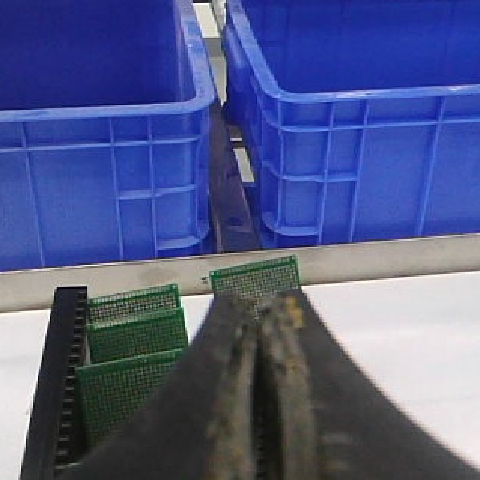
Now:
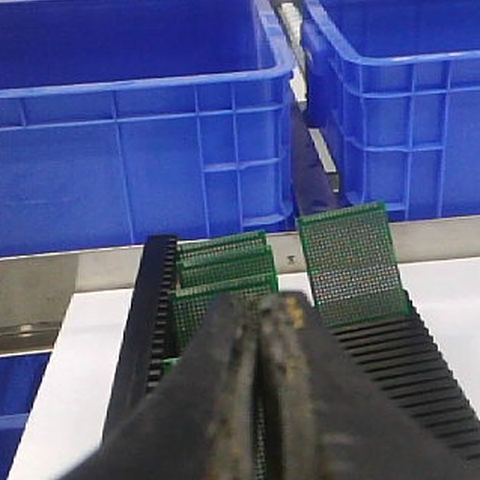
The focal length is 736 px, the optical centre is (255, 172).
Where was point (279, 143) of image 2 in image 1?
[196, 169]
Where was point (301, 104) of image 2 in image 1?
[221, 98]
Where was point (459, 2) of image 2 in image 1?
[382, 3]
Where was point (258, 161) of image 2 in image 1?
[174, 188]
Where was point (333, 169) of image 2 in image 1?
[251, 178]
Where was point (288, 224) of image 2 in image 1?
[203, 248]
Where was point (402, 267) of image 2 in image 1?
[312, 290]
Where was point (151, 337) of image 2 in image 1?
[57, 430]
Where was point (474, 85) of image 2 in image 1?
[390, 120]
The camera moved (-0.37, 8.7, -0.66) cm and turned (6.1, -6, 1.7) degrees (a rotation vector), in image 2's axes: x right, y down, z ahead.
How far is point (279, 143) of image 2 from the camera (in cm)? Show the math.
Match in image 1: (196, 169)
Lens distortion: small
Corrected for the turn = (196, 169) rotated by (-6.1, 6, -1.7) degrees = (274, 248)
Disparity in y = 248 - 143 = 105 px
Pixels from centre = 248 - 172 = 76 px
Depth = (focal length × move down - pixels from centre × move ahead) / disparity = (736 × 8.7 - 76 × (-0.66)) / 105 = (6403.2 - (-50.16)) / 105 = 6453.36 / 105 = 61.5 cm
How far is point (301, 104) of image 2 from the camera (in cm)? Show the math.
Match in image 1: (221, 98)
Lens distortion: small
Corrected for the turn = (221, 98) rotated by (-6.1, 6, -1.7) degrees = (297, 177)
Disparity in y = 177 - 104 = 73 px
Pixels from centre = 177 - 172 = 5 px
Depth = (focal length × move down - pixels from centre × move ahead) / disparity = (736 × 8.7 - 5 × (-0.66)) / 73 = (6403.2 - (-3.3)) / 73 = 6406.5 / 73 = 87.8 cm
